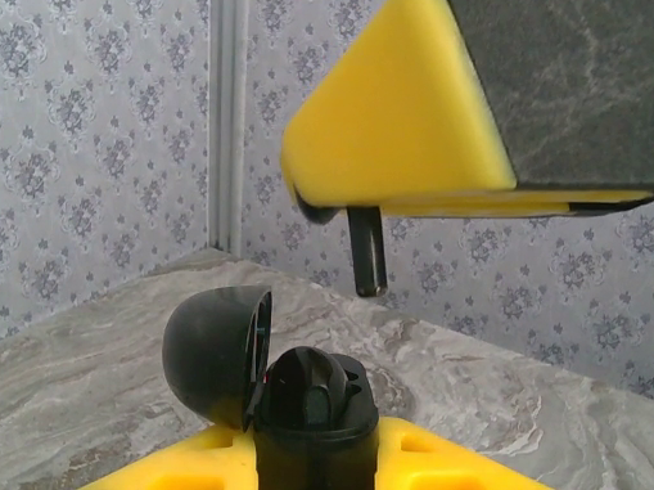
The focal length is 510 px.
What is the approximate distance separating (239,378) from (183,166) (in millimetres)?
728

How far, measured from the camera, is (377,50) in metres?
0.079

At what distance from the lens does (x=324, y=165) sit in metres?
0.089

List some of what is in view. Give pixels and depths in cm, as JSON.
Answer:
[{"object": "black charging case", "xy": [312, 461], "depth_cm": 7.1}, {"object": "black earbud", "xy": [369, 251], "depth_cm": 9.2}]

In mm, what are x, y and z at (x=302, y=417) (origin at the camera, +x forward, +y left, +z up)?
(73, 4, -25)

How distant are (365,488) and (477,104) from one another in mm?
59

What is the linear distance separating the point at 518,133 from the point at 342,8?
0.667 meters

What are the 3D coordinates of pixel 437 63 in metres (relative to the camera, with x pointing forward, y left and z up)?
(0.074, -0.016, 0.026)

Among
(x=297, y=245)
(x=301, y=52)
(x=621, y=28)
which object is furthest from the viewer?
(x=297, y=245)

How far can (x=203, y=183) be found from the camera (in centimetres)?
80.9

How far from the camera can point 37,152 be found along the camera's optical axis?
0.548m

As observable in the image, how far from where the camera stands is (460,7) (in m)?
0.073

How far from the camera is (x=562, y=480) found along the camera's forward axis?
0.433 m

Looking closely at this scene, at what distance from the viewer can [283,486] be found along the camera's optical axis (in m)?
0.073

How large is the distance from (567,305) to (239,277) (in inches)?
17.30

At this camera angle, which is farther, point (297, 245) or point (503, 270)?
point (297, 245)

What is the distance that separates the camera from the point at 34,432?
16.39 inches

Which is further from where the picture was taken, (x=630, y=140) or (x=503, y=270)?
(x=503, y=270)
